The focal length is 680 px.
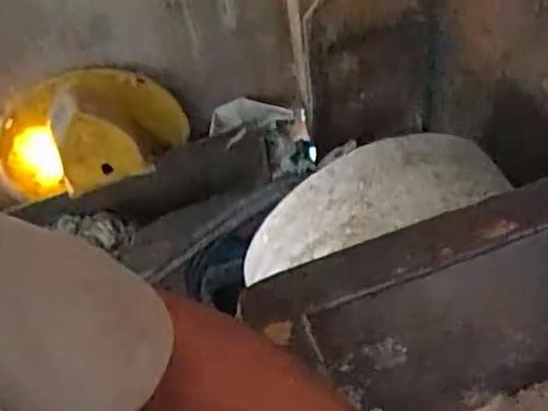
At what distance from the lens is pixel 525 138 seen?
1140 millimetres

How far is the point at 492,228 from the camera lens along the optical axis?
0.464 metres

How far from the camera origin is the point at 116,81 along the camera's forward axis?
46.14 inches

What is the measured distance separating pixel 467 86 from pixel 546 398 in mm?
622

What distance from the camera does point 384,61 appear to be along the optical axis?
3.885ft

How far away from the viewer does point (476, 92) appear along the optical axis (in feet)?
3.711

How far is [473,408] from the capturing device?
0.659 meters

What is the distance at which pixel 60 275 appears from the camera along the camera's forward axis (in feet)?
1.026

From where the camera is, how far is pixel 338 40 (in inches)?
46.11

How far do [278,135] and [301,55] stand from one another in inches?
7.03

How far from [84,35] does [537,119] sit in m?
0.722

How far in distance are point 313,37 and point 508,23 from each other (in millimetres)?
362

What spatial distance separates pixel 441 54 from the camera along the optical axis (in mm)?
1102

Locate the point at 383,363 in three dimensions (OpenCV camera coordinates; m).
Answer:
(0.085, 0.121, 0.519)

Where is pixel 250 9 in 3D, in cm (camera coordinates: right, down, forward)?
(-3.5, -34.1, 121.6)

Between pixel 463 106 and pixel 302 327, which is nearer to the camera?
pixel 302 327

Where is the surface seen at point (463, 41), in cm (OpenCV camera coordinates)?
(30.4, -26.1, 105.6)

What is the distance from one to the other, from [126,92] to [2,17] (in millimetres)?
225

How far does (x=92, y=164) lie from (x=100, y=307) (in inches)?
37.04
